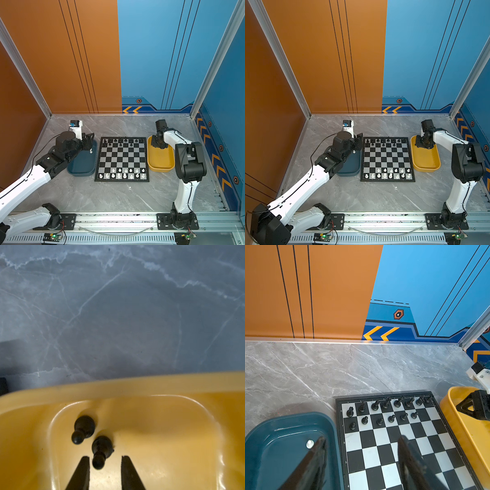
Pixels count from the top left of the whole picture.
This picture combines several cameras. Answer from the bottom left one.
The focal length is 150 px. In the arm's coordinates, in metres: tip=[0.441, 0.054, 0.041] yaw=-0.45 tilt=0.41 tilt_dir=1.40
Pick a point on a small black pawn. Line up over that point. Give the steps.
Small black pawn: at (101, 449)
Where the gripper would land: (104, 458)
Error right in the picture ≈ -0.003 m
Error up in the picture ≈ 0.002 m
Picture right, in the arm's axes = (cos(yaw), sin(yaw)) = (cos(-0.45), sin(-0.45)) = (0.900, -0.435)
Picture up, in the arm's axes = (-sin(yaw), cos(yaw)) = (0.435, 0.900)
Move = error right * picture right + error up * picture up = -0.003 * (0.900, -0.435) + 0.002 * (0.435, 0.900) = (-0.002, 0.003) m
Goal = tip + move = (0.441, 0.054) + (-0.002, 0.003) = (0.439, 0.057) m
Length of the move = sqrt((-0.002)^2 + 0.003^2) = 0.004 m
Lined up before moving (within 0.02 m)? 0.004 < 0.02, so yes
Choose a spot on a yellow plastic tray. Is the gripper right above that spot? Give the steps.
Yellow plastic tray: at (151, 384)
Where the gripper would land: (104, 458)
Error right in the picture ≈ 0.021 m
Error up in the picture ≈ 0.051 m
Picture right, in the arm's axes = (cos(yaw), sin(yaw)) = (cos(-0.45), sin(-0.45)) = (0.900, -0.435)
Picture up, in the arm's axes = (-sin(yaw), cos(yaw)) = (0.435, 0.900)
Move = error right * picture right + error up * picture up = 0.021 * (0.900, -0.435) + 0.051 * (0.435, 0.900) = (0.041, 0.037) m
Goal = tip + move = (0.441, 0.054) + (0.041, 0.037) = (0.482, 0.091) m
Length of the move = sqrt(0.041^2 + 0.037^2) = 0.055 m
Lined up (within 0.02 m)? 0.055 >= 0.02, so no
